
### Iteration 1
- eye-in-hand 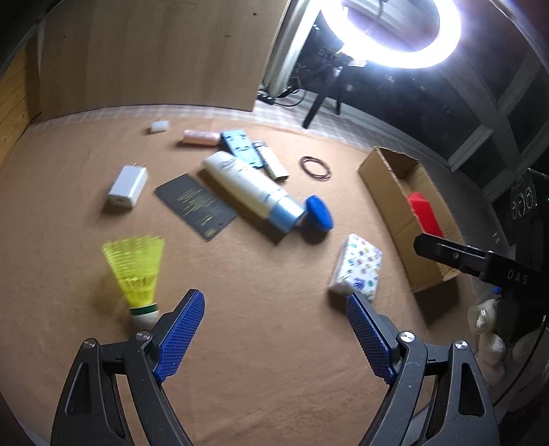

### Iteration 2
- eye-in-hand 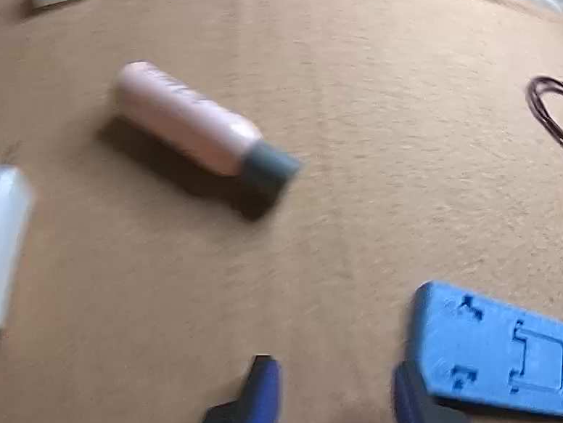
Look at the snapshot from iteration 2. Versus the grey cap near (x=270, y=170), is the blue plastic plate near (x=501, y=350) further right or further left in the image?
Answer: right
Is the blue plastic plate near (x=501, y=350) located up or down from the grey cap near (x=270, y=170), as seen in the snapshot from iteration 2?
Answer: down
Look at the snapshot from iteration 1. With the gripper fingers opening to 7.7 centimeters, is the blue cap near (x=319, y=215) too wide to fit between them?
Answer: no
